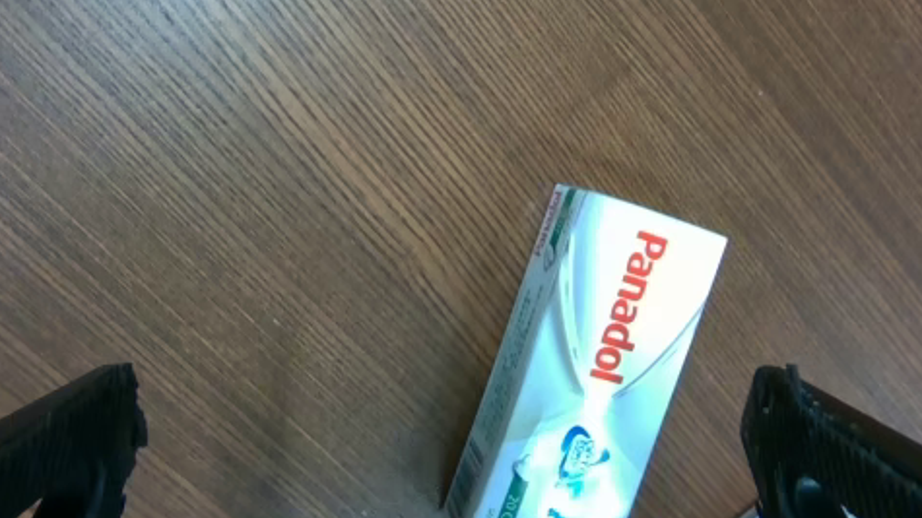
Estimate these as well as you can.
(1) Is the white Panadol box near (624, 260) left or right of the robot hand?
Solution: Right
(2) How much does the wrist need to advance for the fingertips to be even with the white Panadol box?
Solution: About 8.9cm
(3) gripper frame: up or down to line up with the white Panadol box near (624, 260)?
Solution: Down
